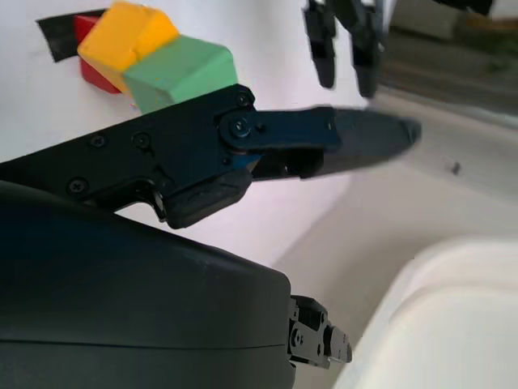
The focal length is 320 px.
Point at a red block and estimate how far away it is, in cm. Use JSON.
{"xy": [83, 23], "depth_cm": 23.2}
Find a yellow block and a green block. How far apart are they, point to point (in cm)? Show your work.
Yellow block: at (130, 32), depth ≈ 19.4 cm
Green block: at (189, 68), depth ≈ 17.5 cm
Gap across the image ≈ 5.1 cm
Depth gap = 19.4 − 17.5 = 1.9 cm
Distance = √(gap across the image² + depth gap²) = √(5.1² + 1.9²) = 5.4 cm
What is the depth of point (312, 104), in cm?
57.9
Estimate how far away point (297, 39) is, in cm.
46.4
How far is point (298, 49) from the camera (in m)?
0.48
